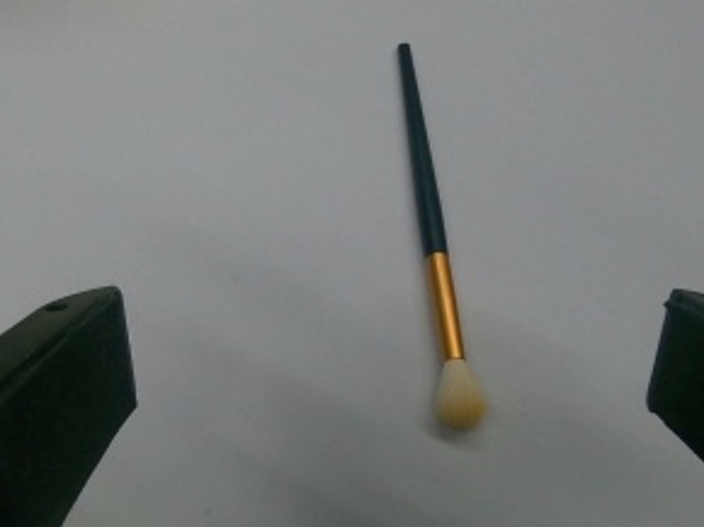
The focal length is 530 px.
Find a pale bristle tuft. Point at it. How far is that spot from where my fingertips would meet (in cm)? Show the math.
Where the fingertips would meet: pixel (387, 321), depth ≈ 11.2 cm
Pale bristle tuft: pixel (460, 394), depth ≈ 14.4 cm
Forward = object depth − fingertip depth = 14.4 − 11.2 = 3.2 cm
Right of the fingertips ≈ 2.2 cm
Down from the fingertips ≈ 2.2 cm
Total distance = √(forward² + right² + down²) = √(3.2² + 2.2² + 2.2²) = 4.5 cm
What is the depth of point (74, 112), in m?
0.190
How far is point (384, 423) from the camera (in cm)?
14.6
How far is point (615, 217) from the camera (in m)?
0.188
